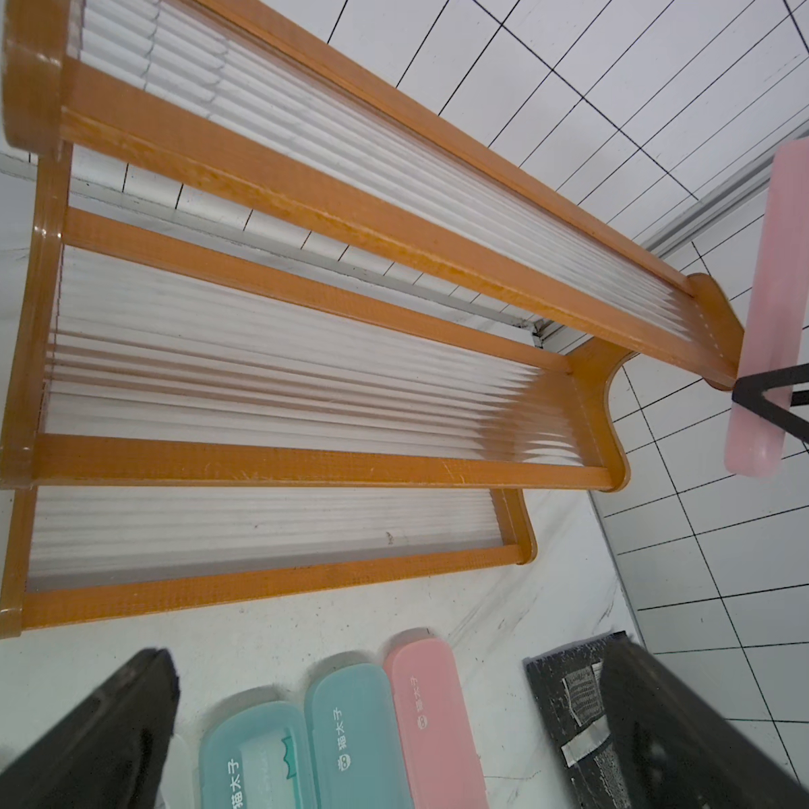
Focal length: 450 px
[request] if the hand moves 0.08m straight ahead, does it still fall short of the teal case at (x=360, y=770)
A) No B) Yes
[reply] B
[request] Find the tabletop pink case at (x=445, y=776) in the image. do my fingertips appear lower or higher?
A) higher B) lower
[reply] A
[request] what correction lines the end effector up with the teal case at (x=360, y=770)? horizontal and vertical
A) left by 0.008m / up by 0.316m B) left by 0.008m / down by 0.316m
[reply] B
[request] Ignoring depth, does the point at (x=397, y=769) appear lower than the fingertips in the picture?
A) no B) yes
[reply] B
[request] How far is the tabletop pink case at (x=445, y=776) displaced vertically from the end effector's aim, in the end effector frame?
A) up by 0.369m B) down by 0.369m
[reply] B
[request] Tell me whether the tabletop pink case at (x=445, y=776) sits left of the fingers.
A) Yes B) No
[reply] B
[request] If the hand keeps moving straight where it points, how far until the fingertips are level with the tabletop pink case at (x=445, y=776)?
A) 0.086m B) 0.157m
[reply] B
